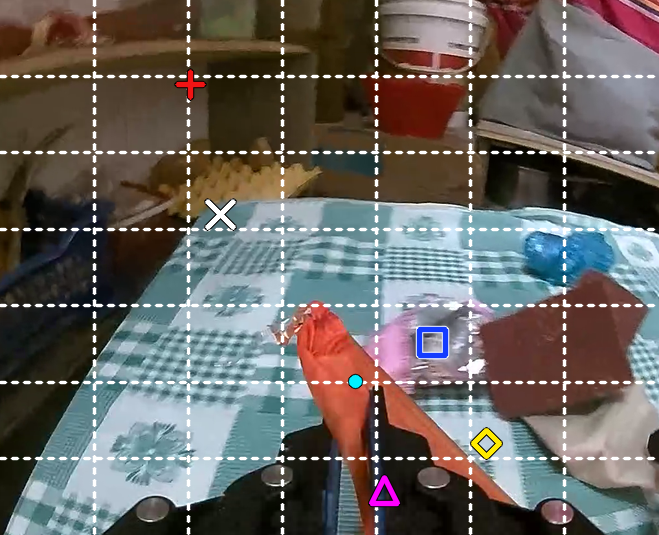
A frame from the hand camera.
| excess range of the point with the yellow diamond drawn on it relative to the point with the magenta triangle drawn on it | 12 cm |
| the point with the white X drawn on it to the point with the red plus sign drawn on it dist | 50 cm |
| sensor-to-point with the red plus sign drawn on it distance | 78 cm |
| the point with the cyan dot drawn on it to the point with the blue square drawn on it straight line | 13 cm |
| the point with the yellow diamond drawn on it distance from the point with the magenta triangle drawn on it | 15 cm |
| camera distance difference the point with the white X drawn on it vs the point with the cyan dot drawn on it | 36 cm |
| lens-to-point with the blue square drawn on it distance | 23 cm |
